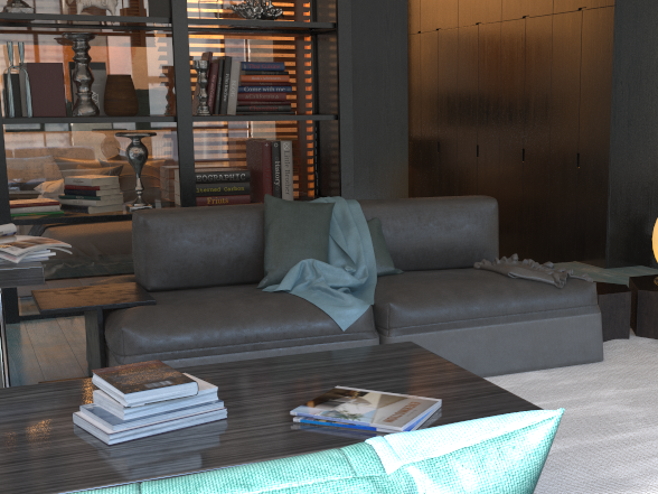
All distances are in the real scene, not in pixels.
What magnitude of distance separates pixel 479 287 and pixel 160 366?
175 cm

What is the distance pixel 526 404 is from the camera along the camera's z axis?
2.64m

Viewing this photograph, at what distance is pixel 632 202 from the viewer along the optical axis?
6606 mm

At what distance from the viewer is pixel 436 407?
8.55ft

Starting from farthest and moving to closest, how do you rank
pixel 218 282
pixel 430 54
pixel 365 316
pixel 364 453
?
pixel 430 54 > pixel 218 282 > pixel 365 316 > pixel 364 453

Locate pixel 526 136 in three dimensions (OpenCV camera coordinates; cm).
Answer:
(149, -84, 746)

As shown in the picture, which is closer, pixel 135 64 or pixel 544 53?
pixel 135 64

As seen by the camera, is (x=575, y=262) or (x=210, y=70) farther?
(x=575, y=262)

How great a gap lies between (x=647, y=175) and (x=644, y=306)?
88.7 inches

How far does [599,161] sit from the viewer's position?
6.60 m

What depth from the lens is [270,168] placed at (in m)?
5.91

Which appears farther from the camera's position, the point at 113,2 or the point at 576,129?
the point at 576,129

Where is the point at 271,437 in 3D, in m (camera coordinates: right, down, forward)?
(-0.14, 0.47, 2.44)

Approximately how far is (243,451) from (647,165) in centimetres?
498

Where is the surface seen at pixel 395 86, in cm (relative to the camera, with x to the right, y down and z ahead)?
(39, -93, 585)

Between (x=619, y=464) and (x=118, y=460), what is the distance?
1577 mm

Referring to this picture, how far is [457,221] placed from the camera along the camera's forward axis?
14.8 ft

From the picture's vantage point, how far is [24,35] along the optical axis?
572 cm

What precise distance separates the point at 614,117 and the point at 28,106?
11.8ft

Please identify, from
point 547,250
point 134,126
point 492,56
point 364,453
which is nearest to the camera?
point 364,453

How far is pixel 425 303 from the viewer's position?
392 cm

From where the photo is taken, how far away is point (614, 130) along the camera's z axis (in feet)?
21.3

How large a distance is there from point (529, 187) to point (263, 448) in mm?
5446
